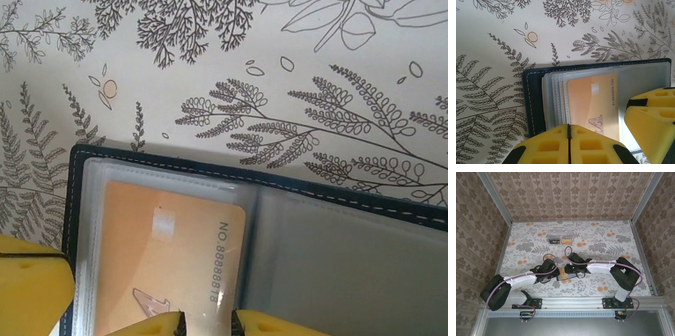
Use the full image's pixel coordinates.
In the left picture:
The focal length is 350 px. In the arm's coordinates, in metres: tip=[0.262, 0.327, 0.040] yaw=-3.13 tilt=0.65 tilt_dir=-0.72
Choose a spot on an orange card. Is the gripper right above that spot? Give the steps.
Orange card: pixel (158, 250)
Going straight down, the gripper lands at: (228, 312)
Offset right in the picture: about -0.025 m
Offset up in the picture: about 0.017 m
Picture right, in the arm's axes = (cos(yaw), sin(yaw)) = (cos(-3.13), sin(-3.13)) = (-1.000, -0.012)
Picture up, in the arm's axes = (-sin(yaw), cos(yaw)) = (0.012, -1.000)
Move = offset right * picture right + offset up * picture up = -0.025 * (-1.000, -0.012) + 0.017 * (0.012, -1.000) = (0.025, -0.017) m
Goal = tip + move = (0.262, 0.327) + (0.025, -0.017) = (0.287, 0.310) m
Length of the move = sqrt(0.025^2 + (-0.017)^2) = 0.030 m
Lined up (within 0.02 m)? 0.030 >= 0.02, so no
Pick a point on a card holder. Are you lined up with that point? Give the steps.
Card holder: pixel (362, 275)
Going straight down, the gripper lands at: (228, 312)
Offset right in the picture: about 0.036 m
Offset up in the picture: about 0.014 m
Picture right, in the arm's axes = (cos(yaw), sin(yaw)) = (cos(-3.13), sin(-3.13)) = (-1.000, -0.012)
Picture up, in the arm's axes = (-sin(yaw), cos(yaw)) = (0.012, -1.000)
Move = offset right * picture right + offset up * picture up = 0.036 * (-1.000, -0.012) + 0.014 * (0.012, -1.000) = (-0.036, -0.014) m
Goal = tip + move = (0.262, 0.327) + (-0.036, -0.014) = (0.226, 0.313) m
Length of the move = sqrt((-0.036)^2 + (-0.014)^2) = 0.039 m
Lined up (within 0.02 m)? 0.039 >= 0.02, so no
